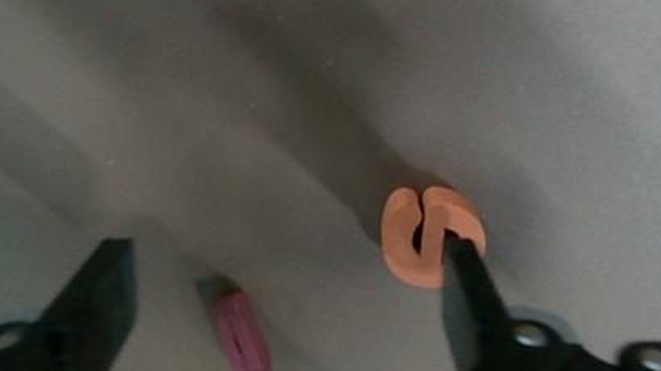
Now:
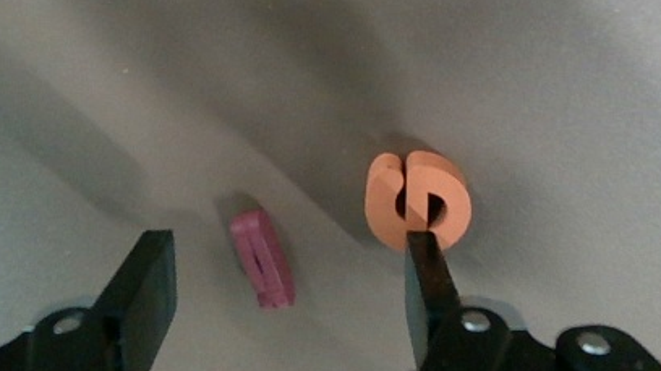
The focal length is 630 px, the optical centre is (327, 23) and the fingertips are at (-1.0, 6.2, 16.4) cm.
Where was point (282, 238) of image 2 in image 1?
[262, 320]
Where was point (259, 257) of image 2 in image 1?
[238, 338]
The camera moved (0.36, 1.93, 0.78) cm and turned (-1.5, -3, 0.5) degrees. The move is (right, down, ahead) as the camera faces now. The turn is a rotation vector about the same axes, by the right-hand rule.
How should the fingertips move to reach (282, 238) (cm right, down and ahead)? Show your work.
In image 1: (262, 320)
Lens distortion: small
Without the rotation = (262, 320) rotated by (1.5, 3, -0.5) degrees = (298, 299)
Parallax in y = 299 − 238 = 61 px
Pixels from centre = 299 − 23 = 276 px
Depth = (focal length × move down − pixels from centre × move ahead) / parallax = (630 × 1.93 − 276 × 0.78) / 61 = (1215.9 − 215.28) / 61 = 1000.62 / 61 = 16.4 cm
Right of the camera = (x − centre x) × depth / focal length = (282 − 327) × 16.4 / 630 = -1.2 cm
Down from the camera = (y − centre y) × depth / focal length = (238 − 23) × 16.4 / 630 = 5.6 cm
From the fingertips = (right, down, depth) − fingertips = (-1.2, 5.6, 16.4) − (-1.0, 6.2, 16.4) = (-0.2, -0.6, 0.0) cm
Is that point where the fingertips would close? yes
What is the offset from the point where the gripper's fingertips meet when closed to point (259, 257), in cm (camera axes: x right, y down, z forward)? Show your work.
In image 1: (238, 338)
Lens distortion: small
Without the rotation = (238, 338) rotated by (1.5, 3, -0.5) degrees = (275, 316)
Parallax in y = 316 − 257 = 59 px
Pixels from centre = 316 − 23 = 293 px
Depth = (focal length × move down − pixels from centre × move ahead) / parallax = (630 × 1.93 − 293 × 0.78) / 59 = (1215.9 − 228.54) / 59 = 987.36 / 59 = 16.7 cm
Right of the camera = (x − centre x) × depth / focal length = (259 − 327) × 16.7 / 630 = -1.8 cm
Down from the camera = (y − centre y) × depth / focal length = (257 − 23) × 16.7 / 630 = 6.2 cm
From the fingertips = (right, down, depth) − fingertips = (-1.8, 6.2, 16.7) − (-1.0, 6.2, 16.4) = (-0.8, 0.0, 0.3) cm
Is that point where the fingertips would close? yes
